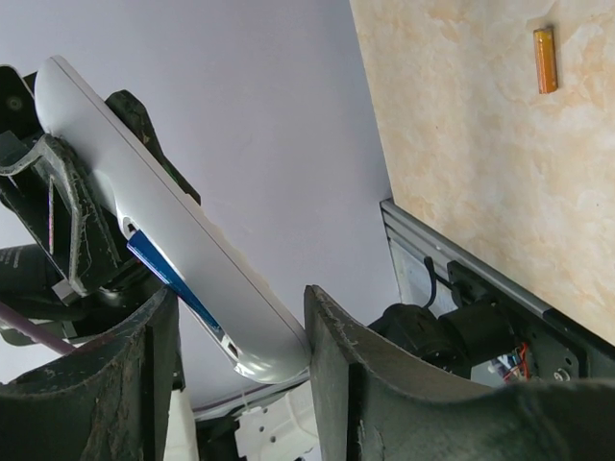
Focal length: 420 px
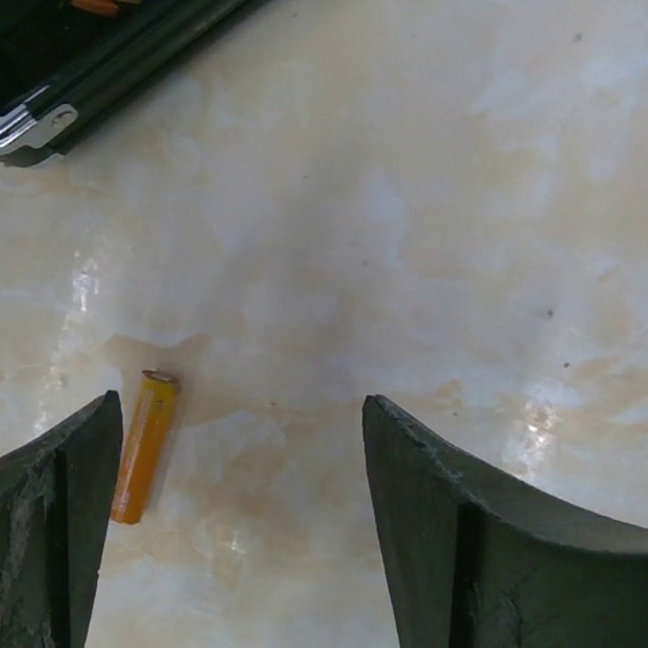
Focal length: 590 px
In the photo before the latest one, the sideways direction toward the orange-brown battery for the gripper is right.
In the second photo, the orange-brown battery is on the left.
